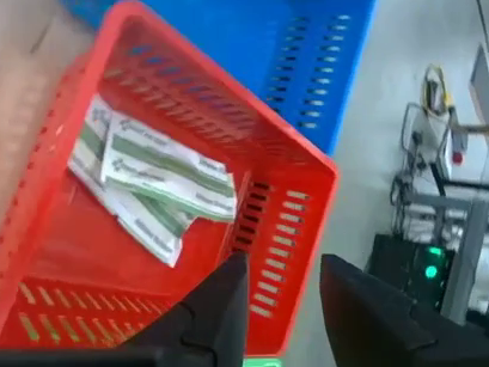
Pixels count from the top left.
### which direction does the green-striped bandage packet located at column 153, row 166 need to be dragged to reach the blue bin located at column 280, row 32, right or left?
Right

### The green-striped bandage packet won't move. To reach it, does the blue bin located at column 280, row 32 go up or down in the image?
Down

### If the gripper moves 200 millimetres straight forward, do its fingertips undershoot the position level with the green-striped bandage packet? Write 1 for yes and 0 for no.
0

